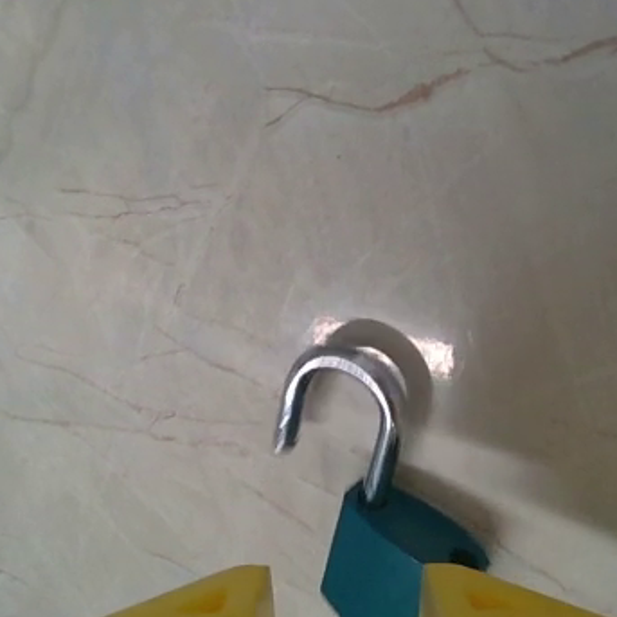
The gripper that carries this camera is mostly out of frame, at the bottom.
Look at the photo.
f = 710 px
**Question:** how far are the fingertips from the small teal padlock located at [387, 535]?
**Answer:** 0.6 inches

